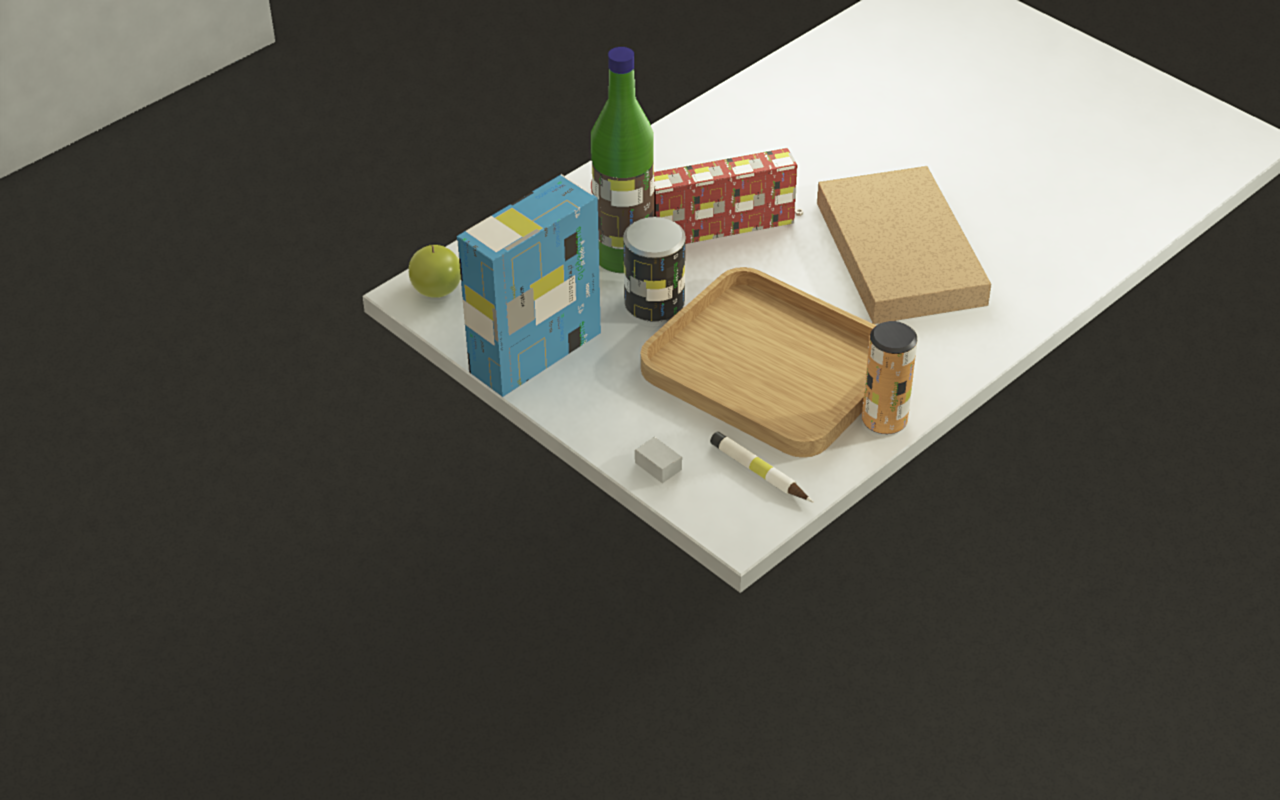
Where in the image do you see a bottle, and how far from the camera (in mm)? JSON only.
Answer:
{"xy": [621, 161], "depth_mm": 2409}

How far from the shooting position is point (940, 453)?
126.34 inches

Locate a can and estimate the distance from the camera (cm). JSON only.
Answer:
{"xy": [889, 377], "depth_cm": 225.6}

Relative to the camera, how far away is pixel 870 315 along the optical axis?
2462mm

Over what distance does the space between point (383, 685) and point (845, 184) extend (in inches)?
38.23

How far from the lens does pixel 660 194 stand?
2503 mm

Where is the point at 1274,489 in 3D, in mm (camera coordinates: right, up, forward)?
(986, -139, 3148)

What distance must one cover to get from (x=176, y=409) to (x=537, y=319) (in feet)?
3.766

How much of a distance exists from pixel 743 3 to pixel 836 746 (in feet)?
6.095

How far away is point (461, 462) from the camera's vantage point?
10.502ft

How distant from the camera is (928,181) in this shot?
2.601 meters

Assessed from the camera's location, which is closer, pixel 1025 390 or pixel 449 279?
pixel 449 279

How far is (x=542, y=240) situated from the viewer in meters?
2.272

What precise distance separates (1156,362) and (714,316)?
3.857 feet

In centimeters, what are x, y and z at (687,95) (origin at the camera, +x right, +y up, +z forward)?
(9.2, 58.8, 390.9)

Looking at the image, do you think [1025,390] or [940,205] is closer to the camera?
[940,205]

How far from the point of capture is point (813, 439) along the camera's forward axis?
2.282 metres

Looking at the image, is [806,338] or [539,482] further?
[539,482]

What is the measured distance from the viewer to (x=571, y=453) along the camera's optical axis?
2.312 m
